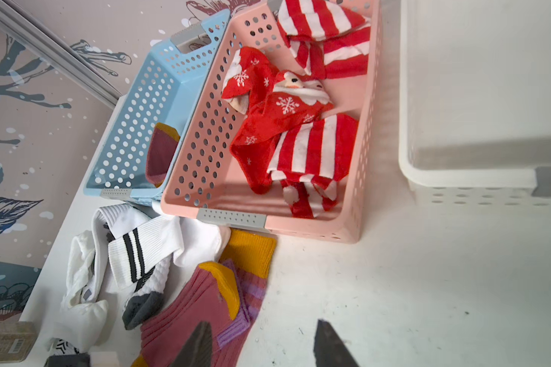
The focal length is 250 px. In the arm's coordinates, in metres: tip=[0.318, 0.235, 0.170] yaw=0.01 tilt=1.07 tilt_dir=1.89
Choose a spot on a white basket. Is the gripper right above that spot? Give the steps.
White basket: pixel (511, 33)
Spot straight below the gripper: (351, 342)
Gap right in the picture ≈ 0.195 m
Gap up in the picture ≈ 0.244 m
Picture right, in the arm's axes = (cos(yaw), sin(yaw)) = (cos(0.01), sin(0.01)) = (1.000, 0.010)
Picture up, in the arm's axes = (-sin(yaw), cos(yaw)) = (-0.010, 1.000)
Move = gap right × picture right + gap up × picture up = 0.195 × (1.000, 0.010) + 0.244 × (-0.010, 1.000) = (0.193, 0.246) m
Goal = tip + move = (0.318, 0.235) + (0.193, 0.246) = (0.511, 0.481) m
Length of the move = √(0.193² + 0.246²) = 0.313 m
Lined up (within 0.02 m)? 0.313 ≥ 0.02, so no
